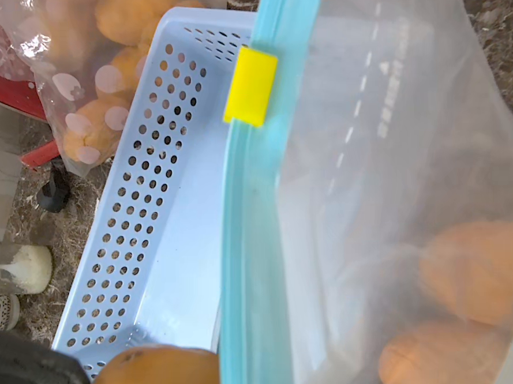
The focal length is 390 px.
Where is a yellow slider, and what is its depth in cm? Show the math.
Pixel: (251, 85)
Opposite edges: (243, 122), (260, 51)
Size in pixels = sqrt((260 - 243)^2 + (122 - 51)^2) = 73 px
Actual size ≈ 1.5 cm
Depth = focal length * actual size / size in pixels = 390 * 1.5 / 73 = 8.0 cm
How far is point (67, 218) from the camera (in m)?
0.53
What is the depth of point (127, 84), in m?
0.37
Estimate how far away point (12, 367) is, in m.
0.12
